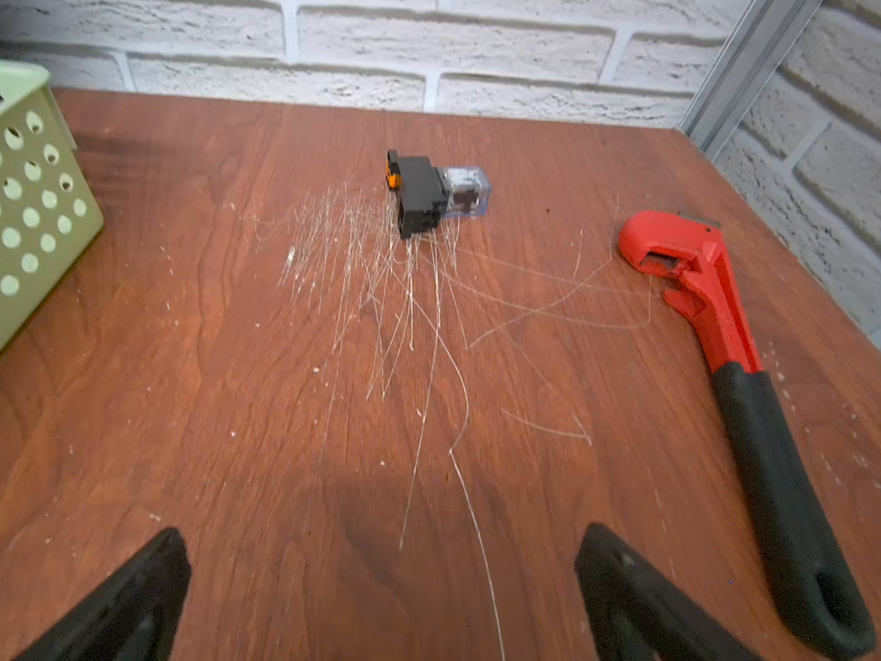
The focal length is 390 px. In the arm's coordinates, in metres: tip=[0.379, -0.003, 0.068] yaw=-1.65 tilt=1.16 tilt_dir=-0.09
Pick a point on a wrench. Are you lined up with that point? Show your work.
Wrench: pixel (745, 405)
Where the gripper would land if lowered vertically: (385, 592)
Error right in the image ≈ 0.165 m
Error up in the image ≈ 0.068 m
Image right, in the arm's axes = (cos(yaw), sin(yaw)) = (cos(-1.65), sin(-1.65)) = (-0.079, -0.997)
Image up, in the arm's axes = (-sin(yaw), cos(yaw)) = (0.997, -0.079)
Move = error right × image right + error up × image up = 0.165 × (-0.079, -0.997) + 0.068 × (0.997, -0.079) = (0.055, -0.170) m
Target = tip + move = (0.379, -0.003) + (0.055, -0.170) = (0.434, -0.173) m
Distance to move = √(0.055² + (-0.170)²) = 0.179 m
Lined up (within 0.02 m)? 0.179 ≥ 0.02, so no
